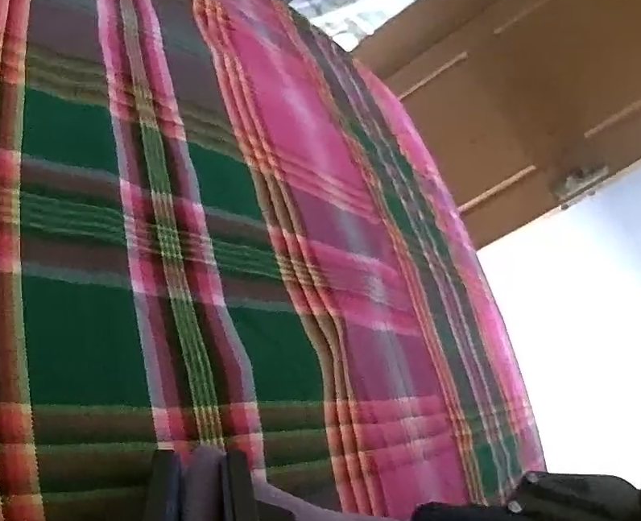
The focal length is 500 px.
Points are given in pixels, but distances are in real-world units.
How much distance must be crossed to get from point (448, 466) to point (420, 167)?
13.92 inches

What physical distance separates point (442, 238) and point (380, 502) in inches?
12.25

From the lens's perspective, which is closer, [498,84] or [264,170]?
[264,170]

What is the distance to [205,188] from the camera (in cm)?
20.1

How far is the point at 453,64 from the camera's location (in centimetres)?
166.7

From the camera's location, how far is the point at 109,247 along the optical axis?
0.477ft

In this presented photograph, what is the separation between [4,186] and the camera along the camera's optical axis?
0.124m

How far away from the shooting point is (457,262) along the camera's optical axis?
468 mm

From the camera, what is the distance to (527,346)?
1.565 m

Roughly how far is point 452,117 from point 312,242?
1531mm

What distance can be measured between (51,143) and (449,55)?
179.0 cm

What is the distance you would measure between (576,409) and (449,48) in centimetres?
129.8

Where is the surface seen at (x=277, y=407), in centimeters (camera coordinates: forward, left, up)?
(16.8, 1.4, -5.1)

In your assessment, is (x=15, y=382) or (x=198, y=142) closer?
(x=15, y=382)

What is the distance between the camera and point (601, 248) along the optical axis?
4.706ft

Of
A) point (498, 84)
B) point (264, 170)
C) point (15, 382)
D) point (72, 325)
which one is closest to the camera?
point (15, 382)

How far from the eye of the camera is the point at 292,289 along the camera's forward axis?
0.213 metres

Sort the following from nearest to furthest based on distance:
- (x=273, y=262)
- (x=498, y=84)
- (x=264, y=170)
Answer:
(x=273, y=262), (x=264, y=170), (x=498, y=84)

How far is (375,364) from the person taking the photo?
0.792ft

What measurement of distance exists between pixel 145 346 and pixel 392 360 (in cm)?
15.3

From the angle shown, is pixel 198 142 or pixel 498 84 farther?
pixel 498 84

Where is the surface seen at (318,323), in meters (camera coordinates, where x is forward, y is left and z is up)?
(0.216, 0.001, -0.027)

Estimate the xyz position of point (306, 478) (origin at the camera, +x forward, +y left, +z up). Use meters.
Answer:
(0.164, 0.003, -0.076)
